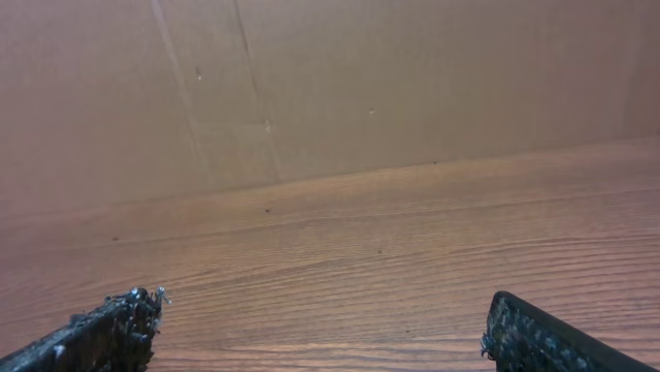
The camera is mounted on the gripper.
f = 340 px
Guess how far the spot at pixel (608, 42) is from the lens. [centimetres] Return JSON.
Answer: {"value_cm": 50.1}
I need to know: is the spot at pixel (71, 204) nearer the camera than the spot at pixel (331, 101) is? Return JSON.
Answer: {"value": false}
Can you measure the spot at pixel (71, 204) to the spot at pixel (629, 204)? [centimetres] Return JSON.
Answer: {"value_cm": 98.1}
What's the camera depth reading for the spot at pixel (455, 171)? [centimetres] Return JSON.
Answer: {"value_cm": 55.7}
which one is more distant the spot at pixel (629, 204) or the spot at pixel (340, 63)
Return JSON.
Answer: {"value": "spot at pixel (340, 63)"}
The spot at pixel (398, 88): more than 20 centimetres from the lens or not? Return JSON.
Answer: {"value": true}
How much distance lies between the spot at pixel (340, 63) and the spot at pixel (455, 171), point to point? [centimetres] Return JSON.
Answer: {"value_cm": 26.1}
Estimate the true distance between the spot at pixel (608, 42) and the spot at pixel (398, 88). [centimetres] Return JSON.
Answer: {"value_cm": 31.6}
